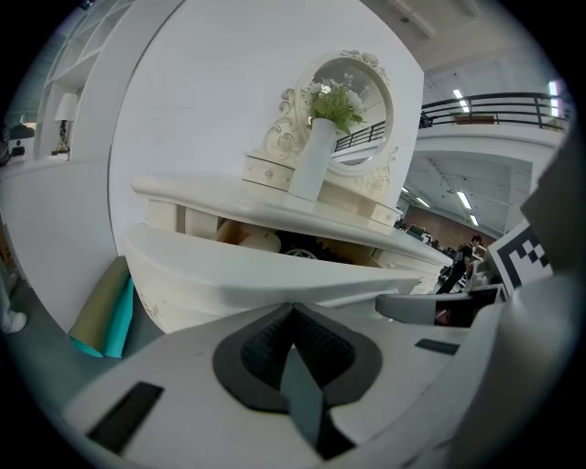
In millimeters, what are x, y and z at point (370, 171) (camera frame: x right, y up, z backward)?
(383, 288, -582)

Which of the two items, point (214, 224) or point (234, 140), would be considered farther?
point (234, 140)

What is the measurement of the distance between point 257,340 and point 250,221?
0.14 meters

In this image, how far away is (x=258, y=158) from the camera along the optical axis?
399mm

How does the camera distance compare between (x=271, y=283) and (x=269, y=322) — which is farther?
(x=271, y=283)

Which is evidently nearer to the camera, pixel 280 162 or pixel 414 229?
pixel 280 162

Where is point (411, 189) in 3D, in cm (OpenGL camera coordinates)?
(436.8, 153.1, -395.2)

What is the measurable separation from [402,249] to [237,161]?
1.992 ft

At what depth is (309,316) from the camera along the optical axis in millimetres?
82

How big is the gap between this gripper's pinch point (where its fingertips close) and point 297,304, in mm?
11

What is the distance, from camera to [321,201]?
0.57 meters

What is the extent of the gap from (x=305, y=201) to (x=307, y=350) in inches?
12.57

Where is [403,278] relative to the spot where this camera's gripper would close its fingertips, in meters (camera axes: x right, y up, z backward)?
(0.148, -0.012, -0.046)

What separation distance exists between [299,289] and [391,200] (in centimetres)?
84.2

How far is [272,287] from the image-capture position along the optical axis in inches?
3.98

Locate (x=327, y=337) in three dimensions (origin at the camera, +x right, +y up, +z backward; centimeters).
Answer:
(2.1, -6.1, -6.6)

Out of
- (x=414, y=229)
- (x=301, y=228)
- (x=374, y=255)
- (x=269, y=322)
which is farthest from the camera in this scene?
(x=414, y=229)

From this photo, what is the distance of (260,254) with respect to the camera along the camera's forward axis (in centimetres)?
12.2

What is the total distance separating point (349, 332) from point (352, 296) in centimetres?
7.9

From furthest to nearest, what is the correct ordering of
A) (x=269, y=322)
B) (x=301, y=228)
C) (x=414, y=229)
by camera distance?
(x=414, y=229)
(x=301, y=228)
(x=269, y=322)

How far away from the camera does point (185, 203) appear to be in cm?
15.7

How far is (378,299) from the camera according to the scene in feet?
0.46

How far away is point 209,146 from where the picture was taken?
0.45 metres

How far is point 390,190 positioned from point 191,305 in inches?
34.93

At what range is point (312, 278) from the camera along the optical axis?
0.12 m

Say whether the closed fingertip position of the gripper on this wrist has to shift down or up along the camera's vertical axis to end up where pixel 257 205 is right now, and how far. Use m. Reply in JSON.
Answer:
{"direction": "up", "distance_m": 0.085}

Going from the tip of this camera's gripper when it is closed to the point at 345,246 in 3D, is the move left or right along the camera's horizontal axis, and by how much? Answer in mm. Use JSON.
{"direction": "right", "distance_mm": 116}
